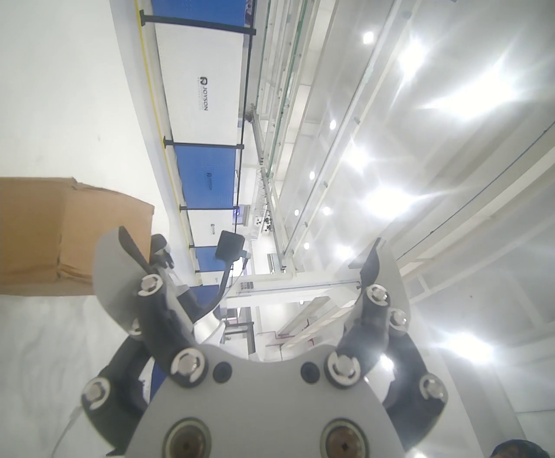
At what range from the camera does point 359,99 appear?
14.029ft

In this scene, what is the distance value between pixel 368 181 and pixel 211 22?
419.5 centimetres

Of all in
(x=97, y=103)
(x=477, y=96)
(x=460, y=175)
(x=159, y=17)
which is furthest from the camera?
(x=460, y=175)

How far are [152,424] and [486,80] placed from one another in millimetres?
4784

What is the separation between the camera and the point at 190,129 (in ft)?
9.806

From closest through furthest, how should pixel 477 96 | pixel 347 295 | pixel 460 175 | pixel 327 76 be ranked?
pixel 477 96 < pixel 460 175 < pixel 327 76 < pixel 347 295

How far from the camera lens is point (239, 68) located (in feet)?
7.985

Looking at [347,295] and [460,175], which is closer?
[460,175]

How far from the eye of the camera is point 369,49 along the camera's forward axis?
3.733 metres

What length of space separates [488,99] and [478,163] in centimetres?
105.1

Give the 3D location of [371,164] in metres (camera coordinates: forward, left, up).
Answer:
(4.667, -2.324, 1.461)

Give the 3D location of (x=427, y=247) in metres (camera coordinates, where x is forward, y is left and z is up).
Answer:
(4.411, -3.449, -0.404)

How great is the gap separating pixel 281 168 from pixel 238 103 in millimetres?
4077

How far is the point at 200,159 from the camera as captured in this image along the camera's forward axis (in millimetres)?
3408

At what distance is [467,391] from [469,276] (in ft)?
7.760

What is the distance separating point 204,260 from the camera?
229.81 inches

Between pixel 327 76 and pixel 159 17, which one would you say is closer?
pixel 159 17

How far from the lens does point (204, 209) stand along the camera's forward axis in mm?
4348

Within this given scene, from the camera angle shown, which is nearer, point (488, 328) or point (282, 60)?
point (488, 328)

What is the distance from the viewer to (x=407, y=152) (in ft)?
13.236

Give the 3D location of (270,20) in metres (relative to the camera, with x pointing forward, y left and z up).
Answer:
(4.278, -0.014, 4.551)

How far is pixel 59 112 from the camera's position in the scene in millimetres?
222

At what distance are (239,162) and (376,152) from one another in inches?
120.89
